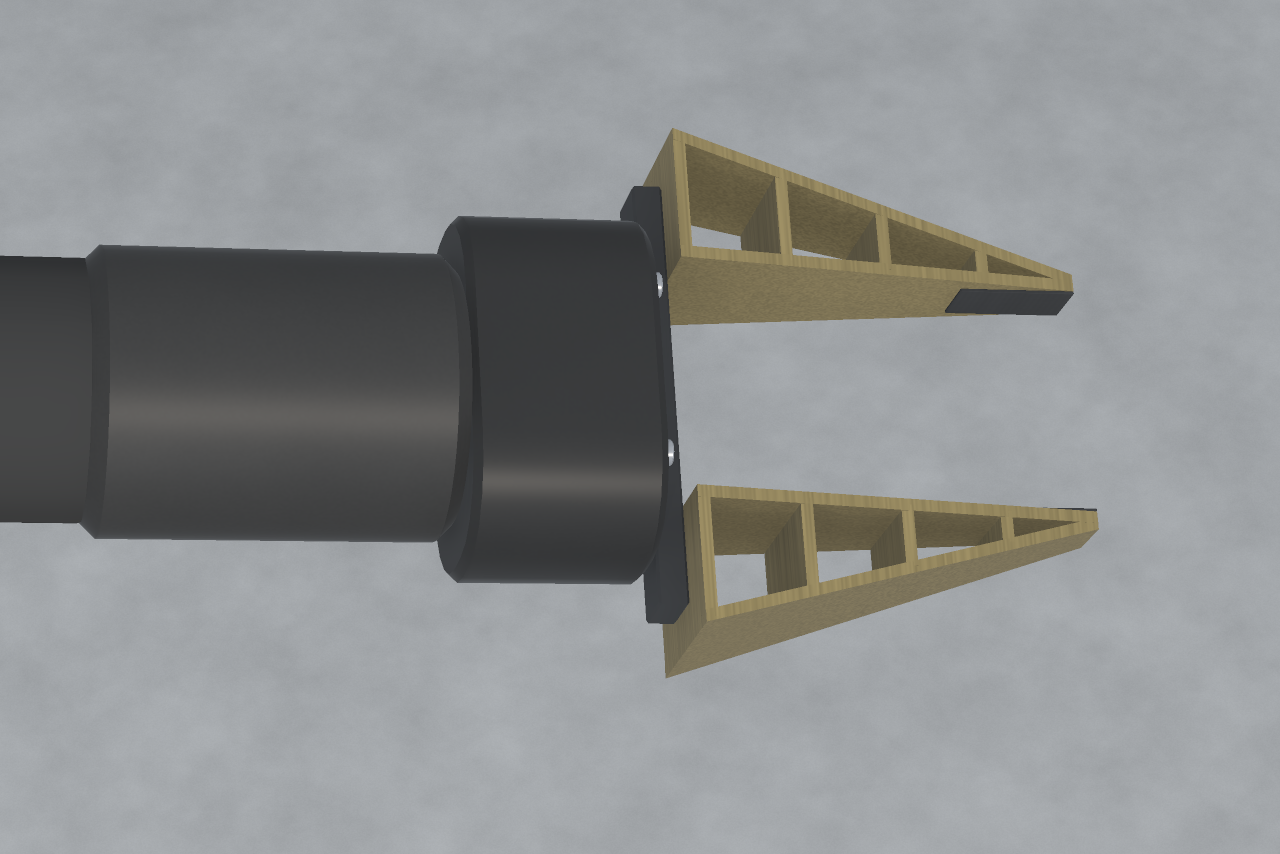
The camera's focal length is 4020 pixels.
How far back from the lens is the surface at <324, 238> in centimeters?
The z-distance from the camera to the surface at <324, 238> is 236 cm.

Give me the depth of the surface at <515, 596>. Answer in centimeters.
The surface at <515, 596> has a depth from the camera of 219 cm.

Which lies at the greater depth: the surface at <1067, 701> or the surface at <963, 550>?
Of the surface at <1067, 701> and the surface at <963, 550>, the one farther from the camera is the surface at <1067, 701>.

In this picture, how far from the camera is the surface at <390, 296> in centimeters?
The camera depth at the surface at <390, 296> is 75 cm.

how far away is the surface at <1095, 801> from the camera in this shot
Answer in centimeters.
Along the camera's viewing axis, the surface at <1095, 801> is 211 cm out.

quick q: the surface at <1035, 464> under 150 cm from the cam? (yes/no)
No.

